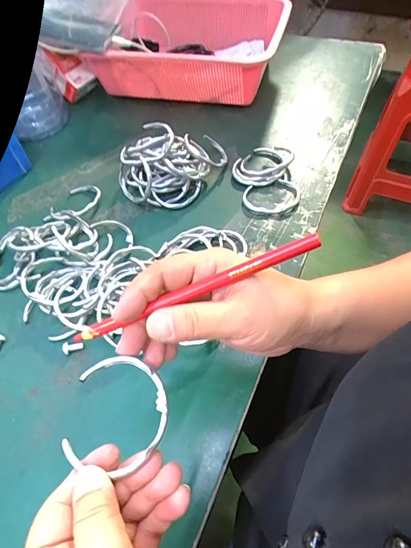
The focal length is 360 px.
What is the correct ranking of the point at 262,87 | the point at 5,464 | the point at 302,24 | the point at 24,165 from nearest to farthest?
the point at 5,464 < the point at 24,165 < the point at 262,87 < the point at 302,24

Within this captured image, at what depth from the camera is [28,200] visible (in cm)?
46.7

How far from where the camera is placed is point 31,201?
1.524 ft

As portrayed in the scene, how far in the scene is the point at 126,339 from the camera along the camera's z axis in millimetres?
230

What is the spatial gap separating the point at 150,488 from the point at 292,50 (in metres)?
0.663

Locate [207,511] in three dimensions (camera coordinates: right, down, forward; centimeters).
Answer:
(0.2, 16.9, 25.2)

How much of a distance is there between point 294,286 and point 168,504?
143 mm

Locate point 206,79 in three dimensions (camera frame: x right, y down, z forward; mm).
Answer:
(2, -263, 499)

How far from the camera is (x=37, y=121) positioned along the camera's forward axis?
55.1 cm

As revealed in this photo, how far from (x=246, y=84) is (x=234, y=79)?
1.8cm

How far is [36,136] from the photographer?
0.539m

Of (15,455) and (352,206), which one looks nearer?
(15,455)

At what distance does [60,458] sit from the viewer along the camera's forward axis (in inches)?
11.05

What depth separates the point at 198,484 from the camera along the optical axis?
10.39 inches

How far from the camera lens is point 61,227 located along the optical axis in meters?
0.416

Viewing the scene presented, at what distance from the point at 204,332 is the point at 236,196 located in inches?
10.44

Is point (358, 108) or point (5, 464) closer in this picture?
point (5, 464)

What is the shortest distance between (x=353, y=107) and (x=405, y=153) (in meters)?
1.233

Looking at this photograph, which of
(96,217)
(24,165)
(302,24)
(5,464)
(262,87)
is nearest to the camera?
(5,464)

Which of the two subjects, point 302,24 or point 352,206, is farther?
point 352,206

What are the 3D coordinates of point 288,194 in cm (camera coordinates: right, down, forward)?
(9.9, -9.4, 43.0)

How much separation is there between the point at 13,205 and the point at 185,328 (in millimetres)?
364

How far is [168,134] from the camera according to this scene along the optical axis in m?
0.427
